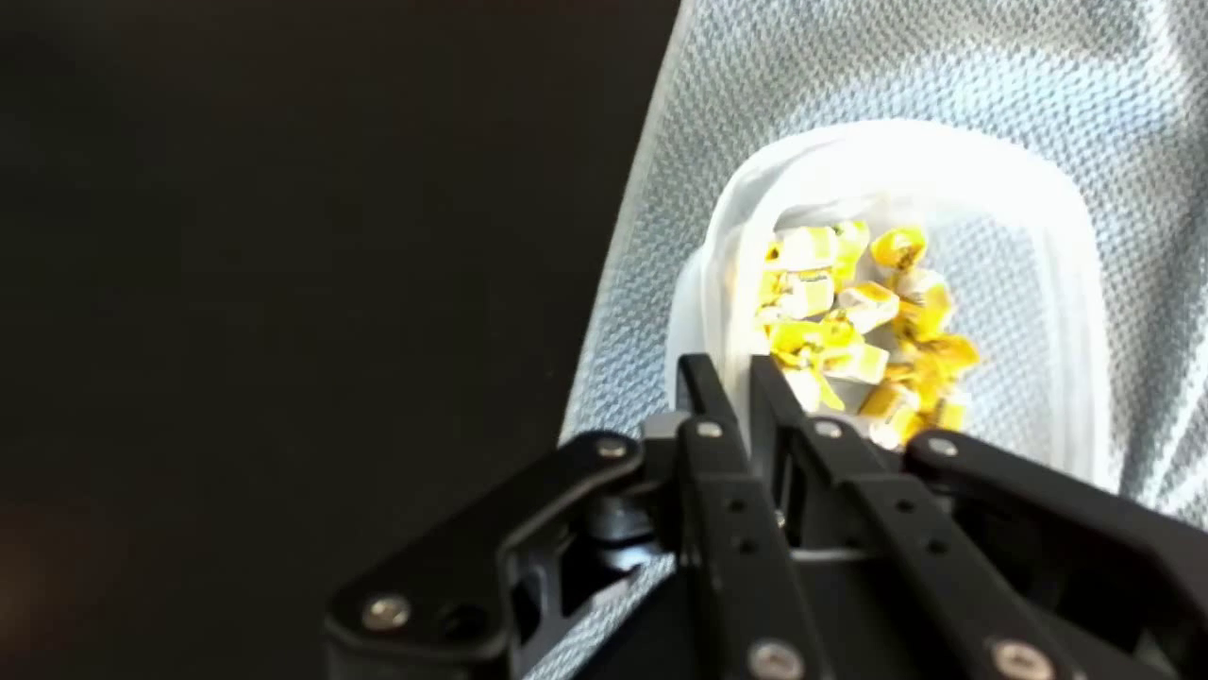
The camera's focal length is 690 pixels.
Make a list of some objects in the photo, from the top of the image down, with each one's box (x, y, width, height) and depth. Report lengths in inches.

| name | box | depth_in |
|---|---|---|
| yellow food piece | [793, 272, 42, 46] | 8.5 |
| yellow food piece | [892, 299, 61, 47] | 9.1 |
| yellow food piece | [819, 310, 45, 44] | 8.6 |
| yellow food piece | [767, 321, 55, 45] | 8.6 |
| yellow food piece | [823, 343, 66, 41] | 8.7 |
| yellow food piece | [782, 352, 64, 59] | 8.6 |

